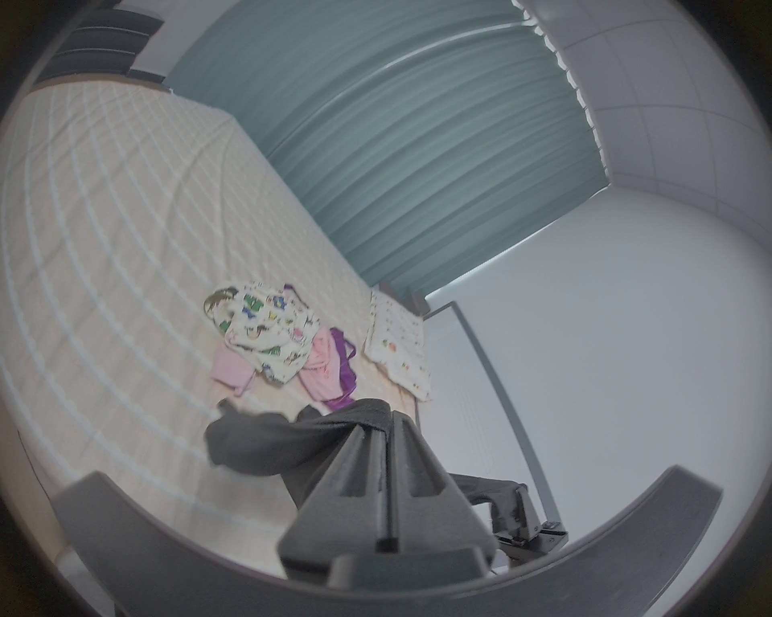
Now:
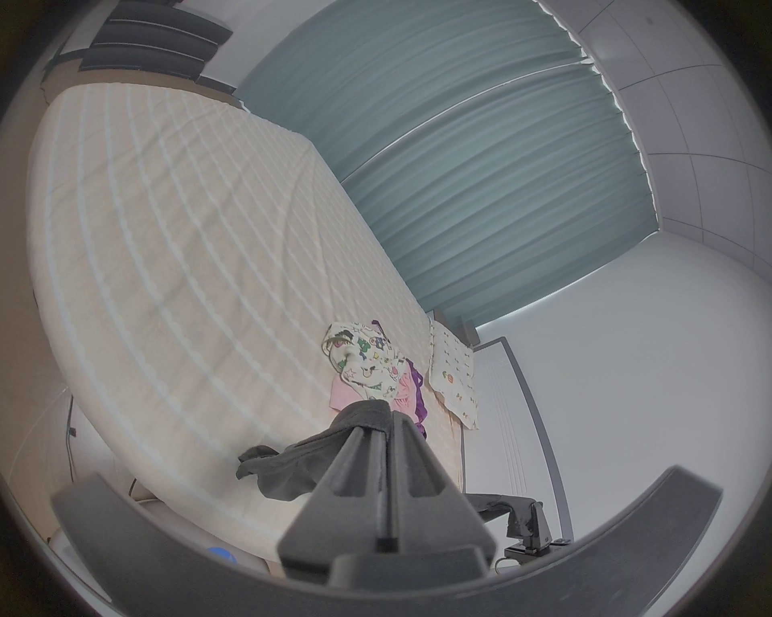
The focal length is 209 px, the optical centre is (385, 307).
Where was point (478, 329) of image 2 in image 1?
[427, 298]
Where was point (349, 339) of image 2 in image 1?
[231, 295]
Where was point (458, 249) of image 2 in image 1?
[398, 214]
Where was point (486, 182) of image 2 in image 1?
[421, 143]
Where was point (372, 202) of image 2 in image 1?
[304, 172]
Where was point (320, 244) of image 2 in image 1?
[221, 206]
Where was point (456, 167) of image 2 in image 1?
[389, 128]
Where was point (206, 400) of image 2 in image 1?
[66, 360]
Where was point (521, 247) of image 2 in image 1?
[464, 208]
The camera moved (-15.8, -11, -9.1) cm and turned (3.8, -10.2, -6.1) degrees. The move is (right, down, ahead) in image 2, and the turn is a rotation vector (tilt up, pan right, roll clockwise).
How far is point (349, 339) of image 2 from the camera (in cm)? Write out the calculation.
In image 1: (231, 295)
Lens distortion: too large to triangulate
Depth: about 52.4 cm
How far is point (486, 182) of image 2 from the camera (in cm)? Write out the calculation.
In image 1: (421, 143)
Lens distortion: too large to triangulate
Depth: about 131.2 cm
